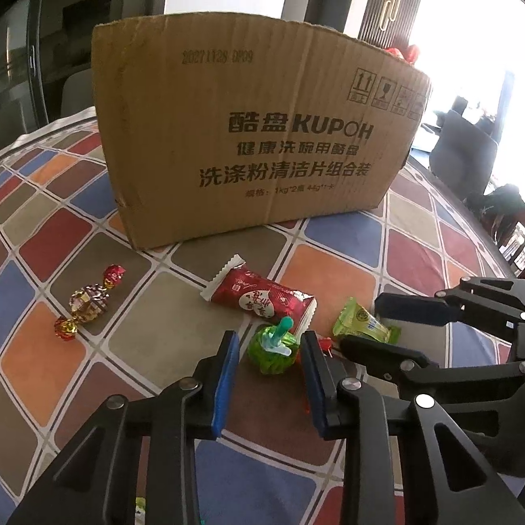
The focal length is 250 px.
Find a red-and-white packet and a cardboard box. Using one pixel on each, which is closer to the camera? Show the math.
Red-and-white packet: at (235, 286), depth ≈ 14.1 cm
Cardboard box: at (232, 121), depth ≈ 11.0 cm
Comparison: 11.0 < 14.1
Answer: cardboard box
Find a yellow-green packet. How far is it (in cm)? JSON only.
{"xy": [353, 321], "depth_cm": 14.4}
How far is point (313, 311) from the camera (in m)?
0.153
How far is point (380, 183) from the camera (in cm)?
19.9
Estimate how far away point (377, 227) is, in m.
0.224
